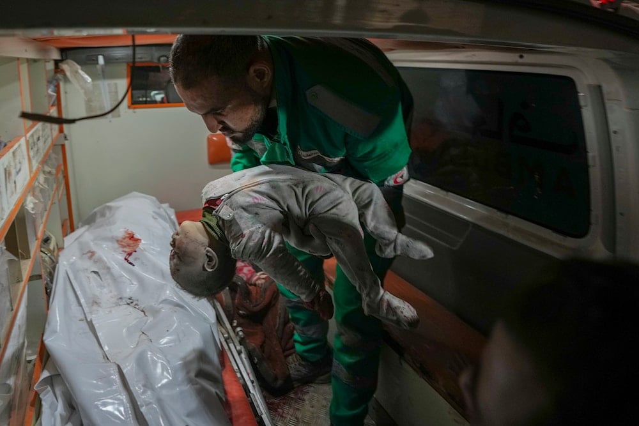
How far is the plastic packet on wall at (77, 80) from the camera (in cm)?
198.8
